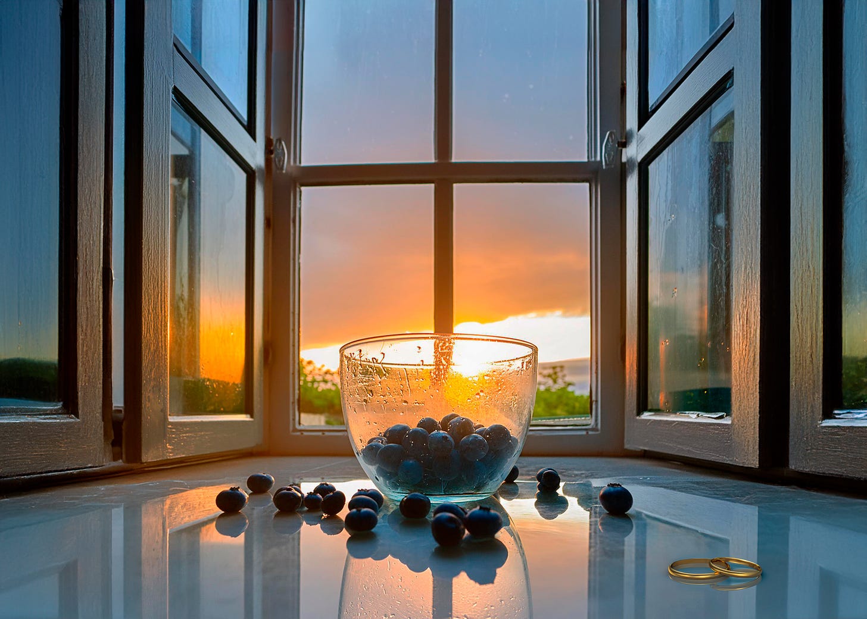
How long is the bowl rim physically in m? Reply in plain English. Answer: Best guess, 0.105 m.
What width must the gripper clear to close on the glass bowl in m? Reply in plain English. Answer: It measures about 0.098 m.
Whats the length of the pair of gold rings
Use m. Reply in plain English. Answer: That's around 0.035 m.
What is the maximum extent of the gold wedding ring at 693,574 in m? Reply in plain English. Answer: I'd guess 0.022 m.
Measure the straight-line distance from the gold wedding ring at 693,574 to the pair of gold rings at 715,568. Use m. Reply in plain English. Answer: Around 0.009 m, point to point.
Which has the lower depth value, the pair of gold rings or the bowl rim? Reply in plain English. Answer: The pair of gold rings is nearer.
